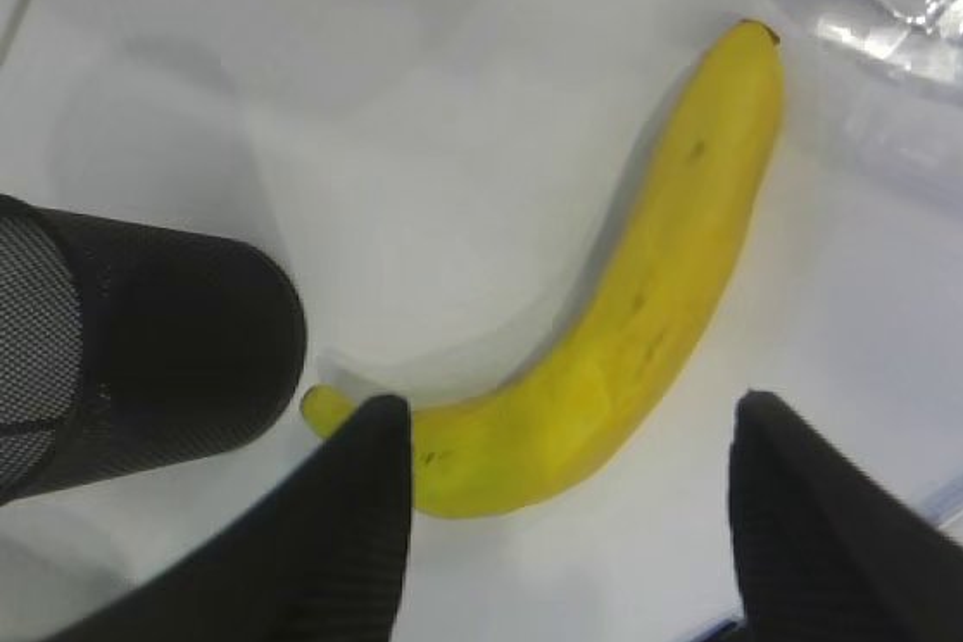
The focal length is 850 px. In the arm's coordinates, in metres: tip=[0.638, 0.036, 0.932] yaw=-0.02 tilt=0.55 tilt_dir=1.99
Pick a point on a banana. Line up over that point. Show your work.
Banana: pixel (665, 294)
Spot straight below the gripper: (686, 392)
Error right in the image: about -0.002 m
Error up in the image: about 0.029 m
Image right, in the arm's axes = (cos(yaw), sin(yaw)) = (cos(-0.02), sin(-0.02)) = (1.000, -0.020)
Image up, in the arm's axes = (-sin(yaw), cos(yaw)) = (0.020, 1.000)
Move = error right * image right + error up * image up = -0.002 * (1.000, -0.020) + 0.029 * (0.020, 1.000) = (-0.001, 0.029) m
Goal = tip + move = (0.638, 0.036) + (-0.001, 0.029) = (0.637, 0.065) m
Length of the move = sqrt((-0.001)^2 + 0.029^2) = 0.029 m
Lined up already (within 0.02 m)? 0.029 >= 0.02, so no
